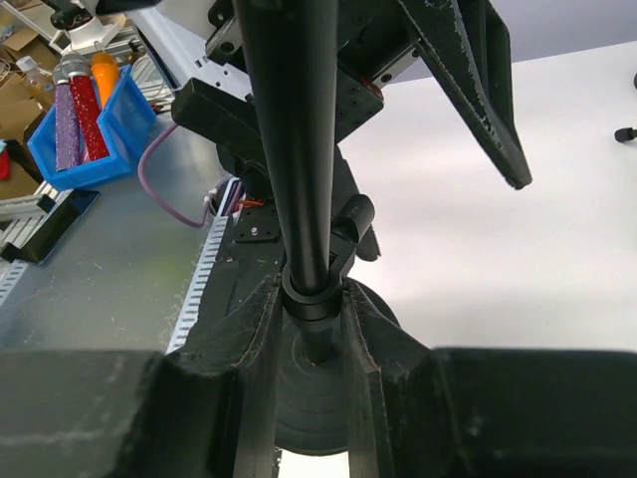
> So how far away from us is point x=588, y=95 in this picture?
548 millimetres.
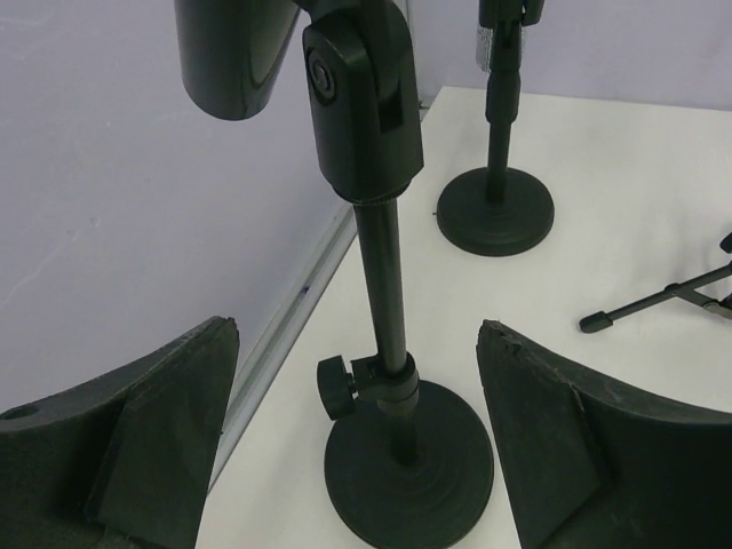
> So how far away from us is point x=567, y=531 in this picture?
87 millimetres.
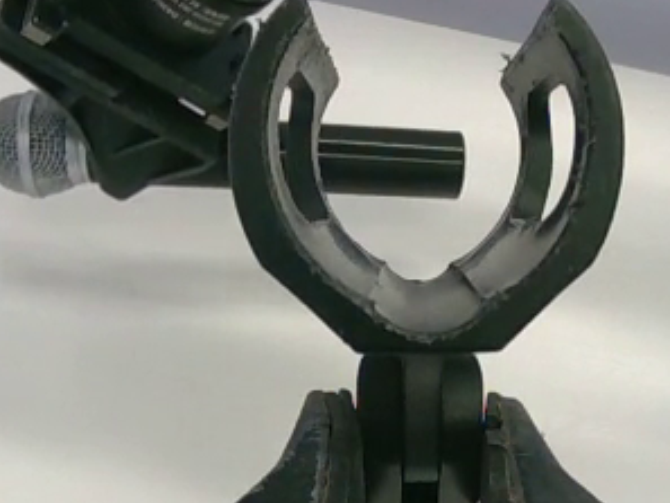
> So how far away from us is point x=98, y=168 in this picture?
433 millimetres.
